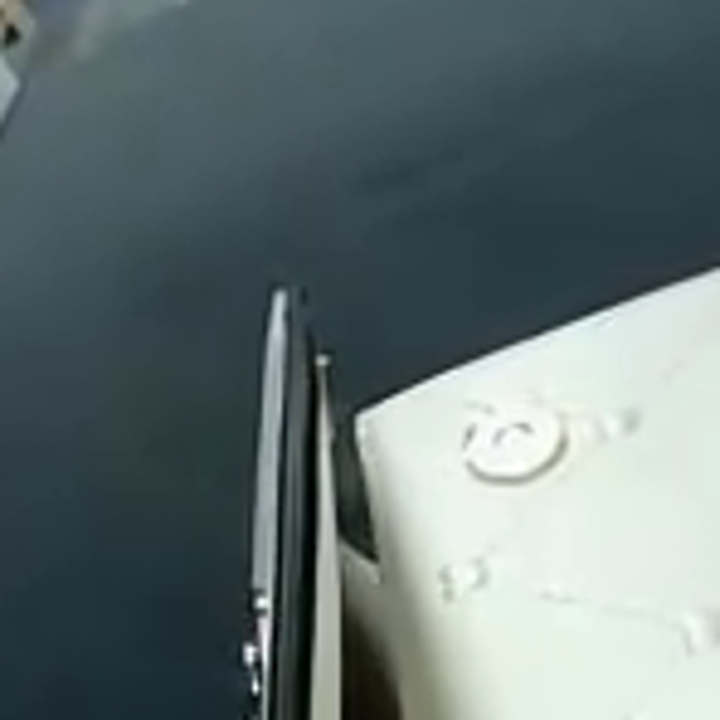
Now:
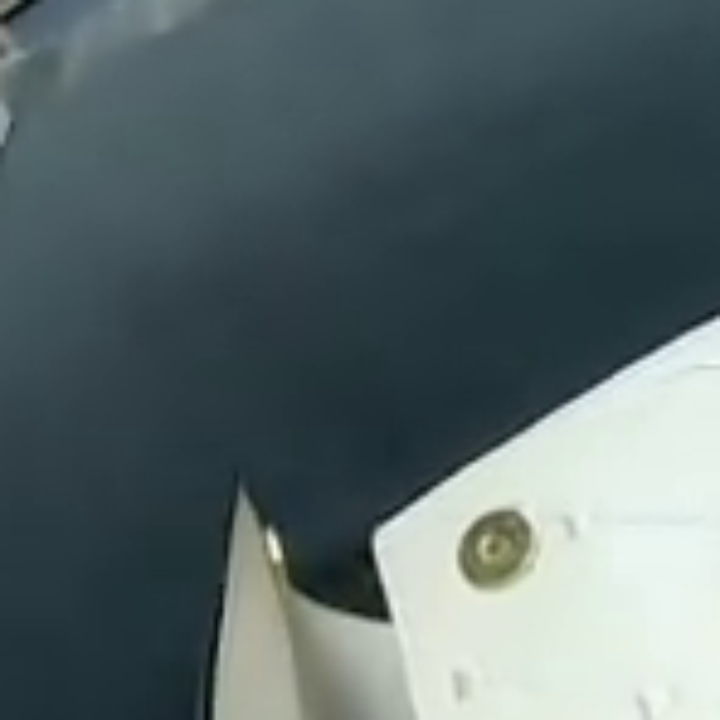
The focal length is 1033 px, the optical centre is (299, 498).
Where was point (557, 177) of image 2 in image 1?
[580, 151]
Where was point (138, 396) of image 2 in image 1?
[128, 357]
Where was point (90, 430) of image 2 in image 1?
[75, 391]
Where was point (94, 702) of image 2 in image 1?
[57, 672]
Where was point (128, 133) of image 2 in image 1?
[138, 101]
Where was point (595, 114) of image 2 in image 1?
[623, 91]
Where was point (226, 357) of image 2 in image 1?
[222, 320]
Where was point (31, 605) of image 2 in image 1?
out of view
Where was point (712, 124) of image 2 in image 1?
out of view
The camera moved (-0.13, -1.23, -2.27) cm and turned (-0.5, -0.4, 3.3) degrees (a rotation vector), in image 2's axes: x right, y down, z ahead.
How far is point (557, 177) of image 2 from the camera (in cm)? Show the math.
Same point in image 1: (580, 151)
Lens distortion: too large to triangulate
Depth by eye ≈ 37.0 cm
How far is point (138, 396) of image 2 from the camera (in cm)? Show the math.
Same point in image 1: (128, 357)
Lens distortion: small
With the camera's turn undone = (128, 357) rotated by (0.5, 0.4, -3.3) degrees = (127, 358)
Shift in y = 358 - 396 = -38 px
Pixels from centre = 358 - 498 = -140 px
Depth = (focal length * move down - pixels from centre * move ahead) / shift = (1033 * (-1.23) - (-140) * (-2.27)) / (-38) = (-1270.59 - 317.8) / (-38) = -1588.39 / (-38) = 41.8 cm
